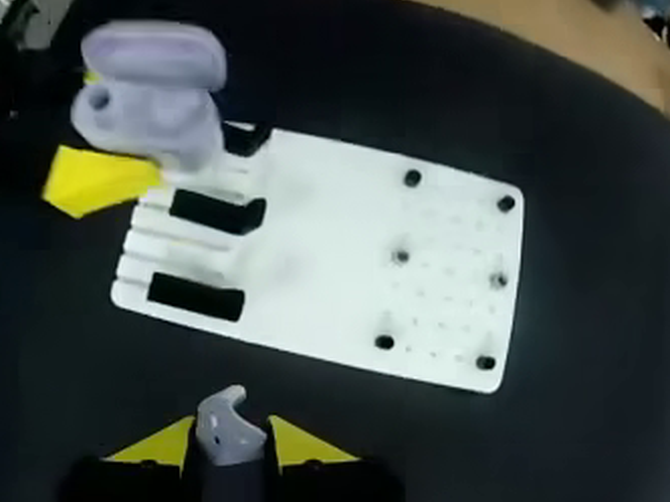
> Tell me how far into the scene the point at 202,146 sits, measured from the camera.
Approximately 13.4 centimetres
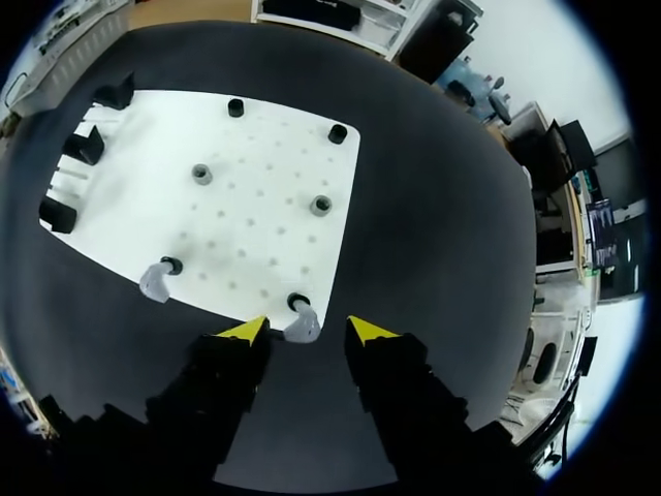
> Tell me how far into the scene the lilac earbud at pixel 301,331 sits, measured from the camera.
Approximately 9.6 centimetres
